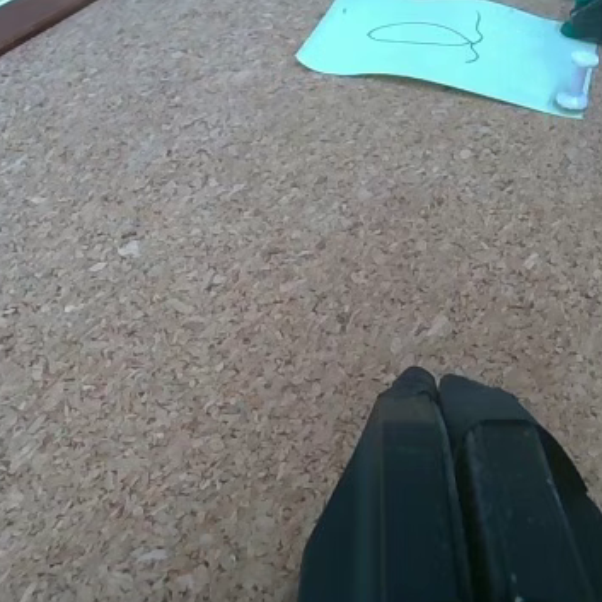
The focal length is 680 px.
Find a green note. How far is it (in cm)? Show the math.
Pixel: (488, 48)
Edge pixels: (327, 12), (572, 57)
Size in pixels = √((572 - 327)² + (57 - 12)²) = 249 px
Physical size ≈ 7.0 cm
Depth = focal length · physical size / size in pixels = 680 · 7.0 / 249 = 19.1 cm
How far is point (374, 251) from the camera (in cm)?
12.8
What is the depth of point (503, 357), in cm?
11.2
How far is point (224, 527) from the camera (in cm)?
9.2
